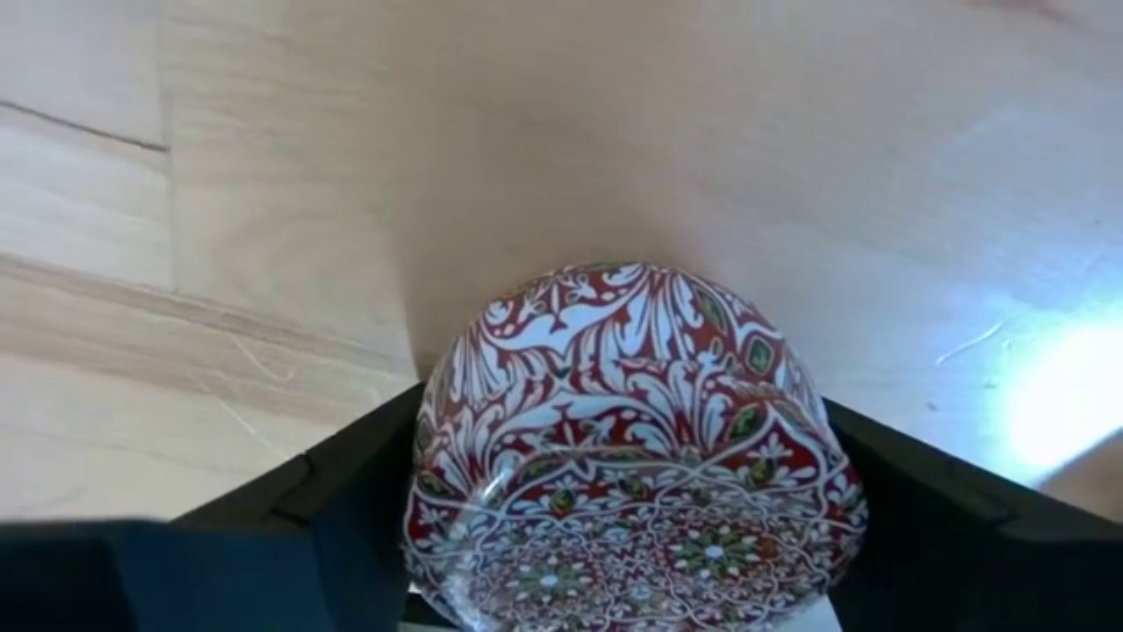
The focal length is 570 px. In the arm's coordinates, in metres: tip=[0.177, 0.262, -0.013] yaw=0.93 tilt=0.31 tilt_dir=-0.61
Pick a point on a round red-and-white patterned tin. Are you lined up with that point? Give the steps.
Round red-and-white patterned tin: pixel (629, 439)
Where the gripper would land: (613, 408)
Error right in the picture: about -0.002 m
Error up in the picture: about 0.030 m (measured parallel to the ground, though from here the point appears below the landing spot)
Picture right, in the arm's axes = (cos(yaw), sin(yaw)) = (cos(0.93), sin(0.93)) = (0.598, 0.802)
Picture up, in the arm's axes = (-sin(yaw), cos(yaw)) = (-0.802, 0.598)
Move = error right * picture right + error up * picture up = -0.002 * (0.598, 0.802) + 0.030 * (-0.802, 0.598) = (-0.025, 0.016) m
New position = tip + move = (0.177, 0.262) + (-0.025, 0.016) = (0.152, 0.278) m
Length of the move = sqrt((-0.025)^2 + 0.016^2) = 0.030 m
Lined up (within 0.02 m)? 0.030 >= 0.02, so no
